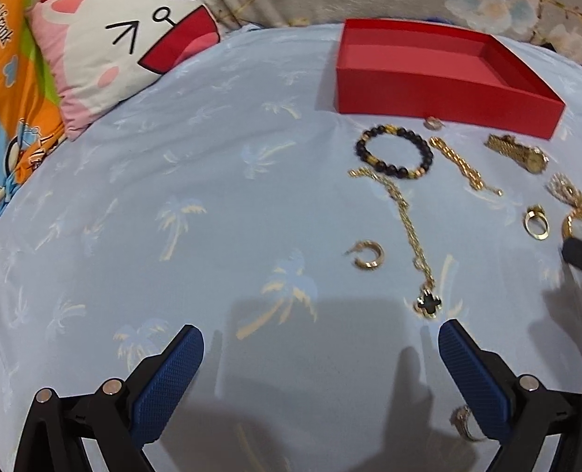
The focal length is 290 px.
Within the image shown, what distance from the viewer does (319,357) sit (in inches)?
5.06

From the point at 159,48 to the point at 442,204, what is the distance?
0.51 metres

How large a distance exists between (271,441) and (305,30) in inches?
23.27

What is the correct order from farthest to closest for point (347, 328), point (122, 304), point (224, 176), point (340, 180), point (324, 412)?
point (224, 176), point (340, 180), point (122, 304), point (347, 328), point (324, 412)

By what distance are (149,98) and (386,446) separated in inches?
19.79

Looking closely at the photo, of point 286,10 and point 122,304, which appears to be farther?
point 286,10

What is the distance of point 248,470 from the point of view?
0.323ft

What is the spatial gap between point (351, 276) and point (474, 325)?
0.07 meters

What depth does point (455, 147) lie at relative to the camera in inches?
8.13

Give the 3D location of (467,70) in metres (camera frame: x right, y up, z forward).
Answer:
(0.242, 0.239, 0.301)

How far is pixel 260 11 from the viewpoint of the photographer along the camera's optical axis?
19.23 inches

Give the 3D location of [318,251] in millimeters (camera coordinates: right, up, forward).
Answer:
(16, -9, 165)

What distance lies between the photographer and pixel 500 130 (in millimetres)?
218

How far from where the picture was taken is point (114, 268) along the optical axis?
0.597ft

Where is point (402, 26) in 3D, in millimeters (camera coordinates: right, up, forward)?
(164, 330, 335)

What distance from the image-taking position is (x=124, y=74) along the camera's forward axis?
37.1 centimetres

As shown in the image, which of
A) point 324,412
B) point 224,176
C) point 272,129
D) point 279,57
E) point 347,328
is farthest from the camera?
point 279,57

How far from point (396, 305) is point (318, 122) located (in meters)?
0.18

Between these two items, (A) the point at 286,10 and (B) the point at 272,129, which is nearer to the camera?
(B) the point at 272,129

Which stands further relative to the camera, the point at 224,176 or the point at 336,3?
the point at 336,3

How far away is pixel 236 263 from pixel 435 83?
0.725ft

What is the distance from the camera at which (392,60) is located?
1.079ft

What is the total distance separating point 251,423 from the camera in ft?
0.37
